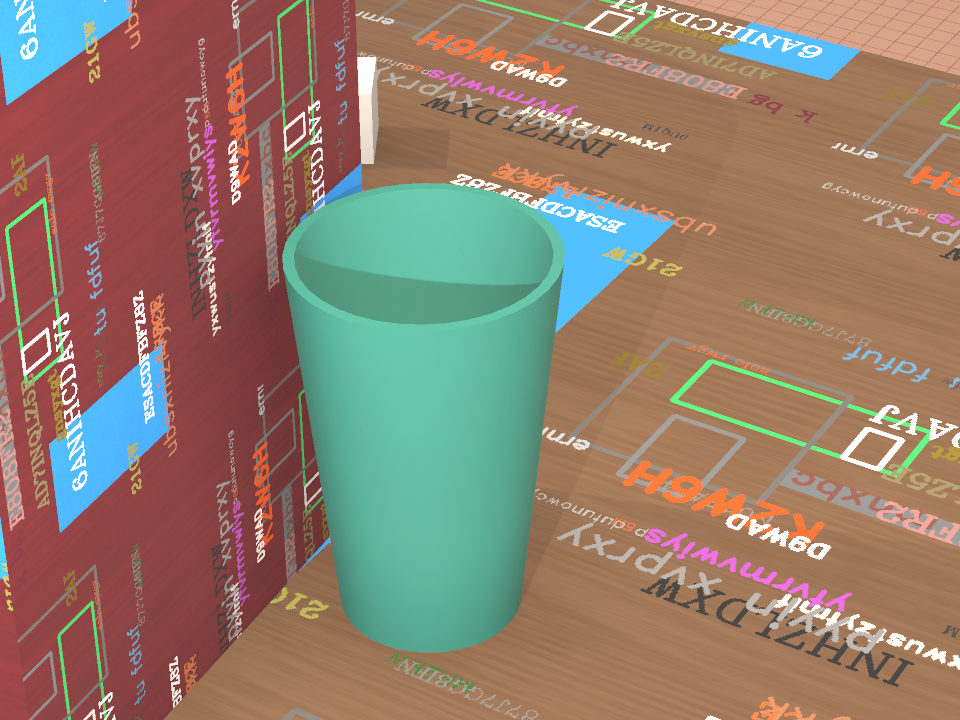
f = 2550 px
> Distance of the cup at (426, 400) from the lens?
Approx. 63.9 cm
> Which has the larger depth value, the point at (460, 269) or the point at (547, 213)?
The point at (547, 213)
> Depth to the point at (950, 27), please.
Approx. 243.3 cm
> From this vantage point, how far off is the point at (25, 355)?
Approx. 56.9 cm
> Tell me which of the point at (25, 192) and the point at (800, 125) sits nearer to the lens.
The point at (25, 192)
